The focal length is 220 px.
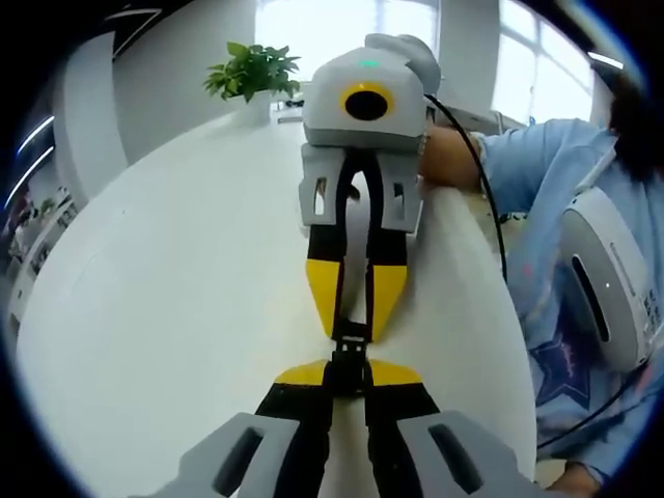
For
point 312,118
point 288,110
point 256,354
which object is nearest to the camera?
point 312,118

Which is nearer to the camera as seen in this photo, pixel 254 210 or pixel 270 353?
pixel 270 353

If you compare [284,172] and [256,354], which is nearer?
[256,354]

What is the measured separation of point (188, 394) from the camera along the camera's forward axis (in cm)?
9.4

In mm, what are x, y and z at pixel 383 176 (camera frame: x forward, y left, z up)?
(125, -25, 51)

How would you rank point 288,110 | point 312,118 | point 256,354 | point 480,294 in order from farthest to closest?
point 288,110 > point 480,294 > point 256,354 > point 312,118

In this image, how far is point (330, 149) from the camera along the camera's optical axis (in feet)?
0.412

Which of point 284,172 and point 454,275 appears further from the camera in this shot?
point 284,172

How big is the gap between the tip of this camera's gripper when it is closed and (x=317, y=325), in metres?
0.020

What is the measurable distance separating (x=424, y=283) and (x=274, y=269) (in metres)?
0.118

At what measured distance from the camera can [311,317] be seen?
14.0 centimetres

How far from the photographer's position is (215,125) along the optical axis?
77.8 cm

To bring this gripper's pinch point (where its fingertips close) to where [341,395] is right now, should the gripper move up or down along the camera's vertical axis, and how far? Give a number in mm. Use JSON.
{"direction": "down", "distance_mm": 24}

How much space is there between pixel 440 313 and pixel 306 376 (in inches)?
4.05

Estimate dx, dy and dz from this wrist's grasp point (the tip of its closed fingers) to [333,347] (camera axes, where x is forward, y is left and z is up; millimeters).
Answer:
(2, 2, -1)

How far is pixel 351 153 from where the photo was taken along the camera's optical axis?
13.1cm

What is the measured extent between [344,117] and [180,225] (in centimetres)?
23.2

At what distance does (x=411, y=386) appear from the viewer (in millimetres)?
76

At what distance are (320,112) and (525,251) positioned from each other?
247mm

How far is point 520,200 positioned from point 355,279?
0.274 m

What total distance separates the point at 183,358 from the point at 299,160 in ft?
1.052

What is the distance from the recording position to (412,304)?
0.486 feet

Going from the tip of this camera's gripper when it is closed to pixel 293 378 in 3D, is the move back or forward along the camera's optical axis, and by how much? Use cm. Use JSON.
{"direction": "back", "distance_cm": 4.0}

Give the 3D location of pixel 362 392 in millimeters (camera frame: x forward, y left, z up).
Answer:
(105, -11, -72)

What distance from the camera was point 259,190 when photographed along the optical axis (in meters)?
0.259

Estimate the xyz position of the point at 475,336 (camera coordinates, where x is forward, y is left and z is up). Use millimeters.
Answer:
(128, -94, -53)

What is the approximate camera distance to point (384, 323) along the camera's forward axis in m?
0.127
